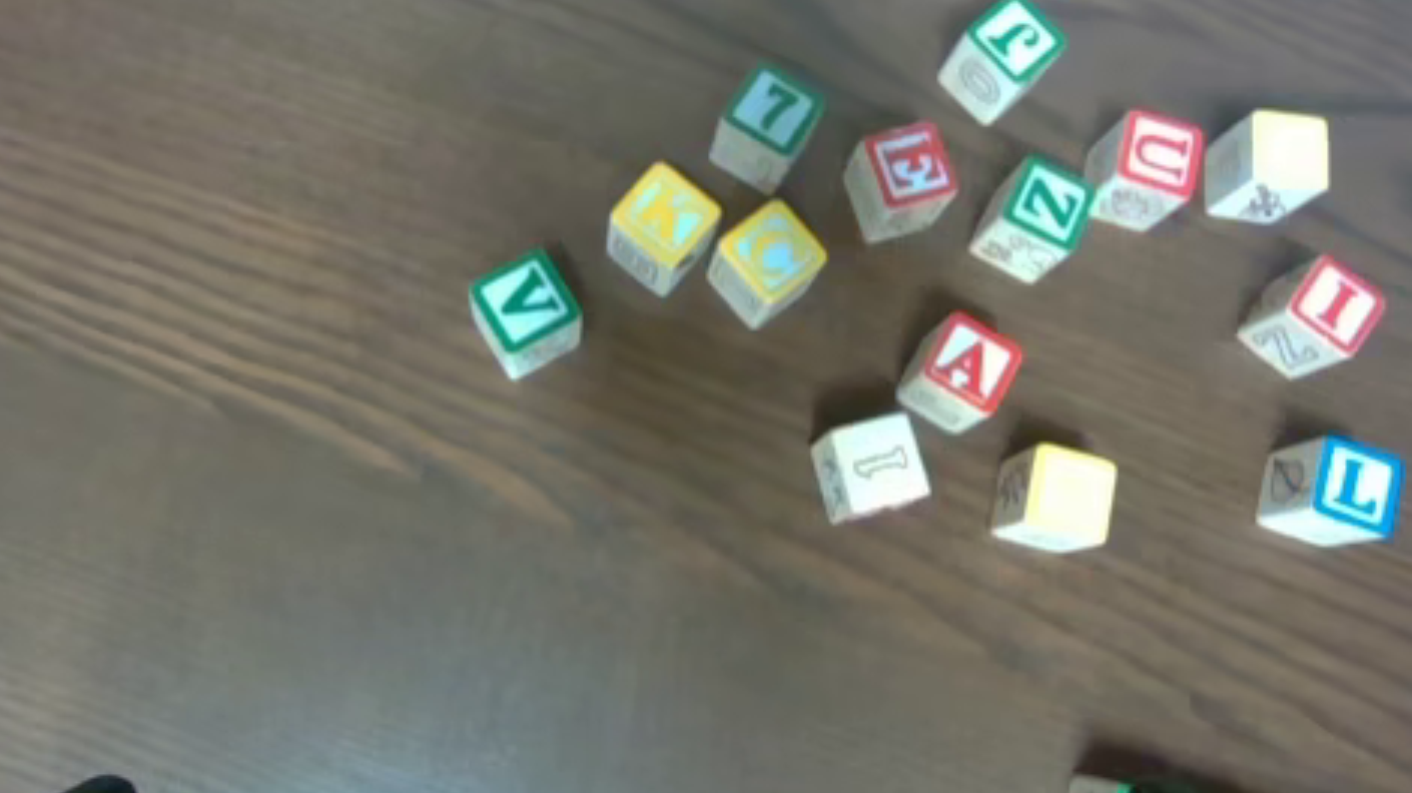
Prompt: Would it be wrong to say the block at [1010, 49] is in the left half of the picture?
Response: yes

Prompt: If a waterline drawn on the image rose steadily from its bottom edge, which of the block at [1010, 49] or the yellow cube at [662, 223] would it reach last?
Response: the block

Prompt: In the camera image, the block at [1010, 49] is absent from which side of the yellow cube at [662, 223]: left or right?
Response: left

